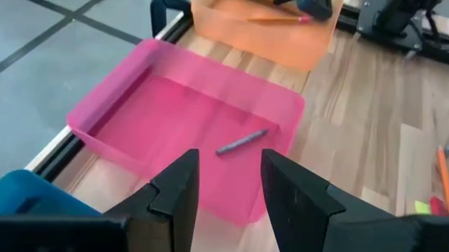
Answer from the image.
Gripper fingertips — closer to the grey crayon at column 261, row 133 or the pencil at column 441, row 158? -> grey crayon
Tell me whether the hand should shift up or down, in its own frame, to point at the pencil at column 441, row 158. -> down
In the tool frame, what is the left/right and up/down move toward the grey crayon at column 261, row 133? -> right: 2.5 inches and down: 4.1 inches
